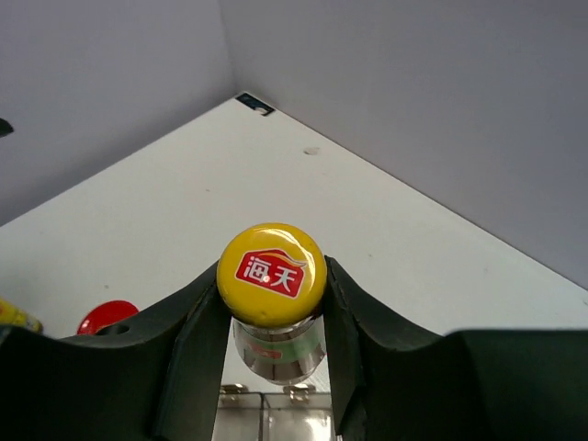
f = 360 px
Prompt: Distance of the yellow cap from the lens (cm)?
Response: 10.7

